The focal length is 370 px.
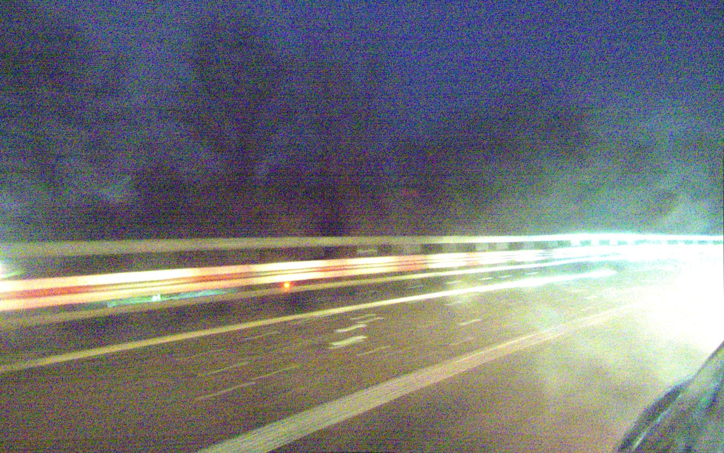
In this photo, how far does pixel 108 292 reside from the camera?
4.64 m

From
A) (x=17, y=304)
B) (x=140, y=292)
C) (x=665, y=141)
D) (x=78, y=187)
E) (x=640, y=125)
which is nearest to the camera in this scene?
(x=17, y=304)

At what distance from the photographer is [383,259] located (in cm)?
753

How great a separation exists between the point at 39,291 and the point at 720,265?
20.6 meters

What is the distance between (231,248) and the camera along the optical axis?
19.5ft

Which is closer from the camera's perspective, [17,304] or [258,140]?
[17,304]

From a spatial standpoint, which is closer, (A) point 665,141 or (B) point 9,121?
(B) point 9,121

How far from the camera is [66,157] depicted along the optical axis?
19393 millimetres

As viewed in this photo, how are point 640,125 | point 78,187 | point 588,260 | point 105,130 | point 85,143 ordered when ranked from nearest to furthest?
point 588,260
point 78,187
point 105,130
point 85,143
point 640,125

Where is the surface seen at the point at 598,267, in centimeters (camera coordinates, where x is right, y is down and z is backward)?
(792, 143, -1227)

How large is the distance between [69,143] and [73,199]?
2756 millimetres

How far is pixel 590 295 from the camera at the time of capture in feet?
26.3

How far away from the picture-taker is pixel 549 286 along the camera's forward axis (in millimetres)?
9134

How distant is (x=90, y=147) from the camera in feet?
68.1

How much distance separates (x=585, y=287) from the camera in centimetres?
910

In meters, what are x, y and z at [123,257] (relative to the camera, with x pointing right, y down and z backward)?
(-3.10, 0.44, -4.96)

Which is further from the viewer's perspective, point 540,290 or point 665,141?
point 665,141

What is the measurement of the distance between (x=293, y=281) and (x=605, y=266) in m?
10.9

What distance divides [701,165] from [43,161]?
4174 centimetres

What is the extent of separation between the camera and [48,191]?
1866cm

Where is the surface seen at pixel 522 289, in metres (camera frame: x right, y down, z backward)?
(3.86, 1.50, -8.72)

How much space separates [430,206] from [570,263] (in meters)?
17.4

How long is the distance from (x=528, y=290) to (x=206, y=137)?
13.3 meters
